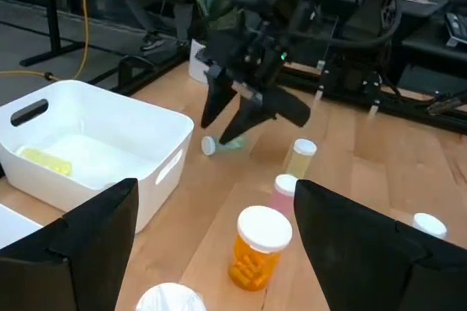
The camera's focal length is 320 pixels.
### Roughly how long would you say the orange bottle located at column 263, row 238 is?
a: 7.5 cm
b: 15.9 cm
a

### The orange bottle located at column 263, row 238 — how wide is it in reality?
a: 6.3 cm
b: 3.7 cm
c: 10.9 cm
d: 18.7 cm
b

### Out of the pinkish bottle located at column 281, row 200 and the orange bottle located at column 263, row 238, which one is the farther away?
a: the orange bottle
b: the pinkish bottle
b

